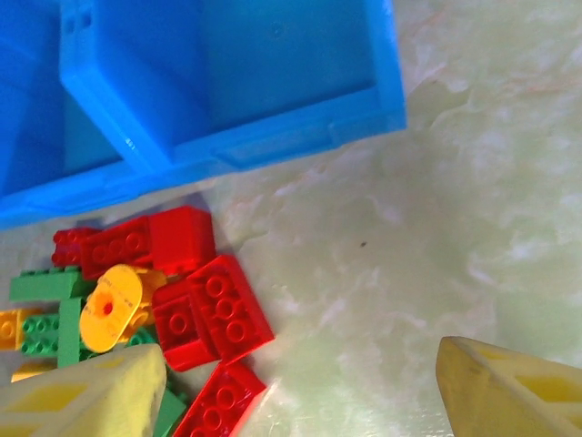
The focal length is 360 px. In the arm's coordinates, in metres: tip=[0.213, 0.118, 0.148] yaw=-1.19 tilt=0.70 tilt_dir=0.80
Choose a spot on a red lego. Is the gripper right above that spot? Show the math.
Red lego: at (180, 231)
Spot straight below the gripper: (372, 316)
Error right in the image ≈ -0.118 m
Error up in the image ≈ 0.057 m
Image right, in the arm's axes = (cos(yaw), sin(yaw)) = (cos(-1.19), sin(-1.19)) = (0.372, -0.928)
Image up, in the arm's axes = (-sin(yaw), cos(yaw)) = (0.928, 0.372)
Move = error right × image right + error up × image up = -0.118 × (0.372, -0.928) + 0.057 × (0.928, 0.372) = (0.009, 0.131) m
New position = tip + move = (0.213, 0.118) + (0.009, 0.131) = (0.222, 0.249) m
Length of the move = √(0.009² + 0.131²) = 0.131 m
Lined up (within 0.02 m)? 0.131 ≥ 0.02, so no
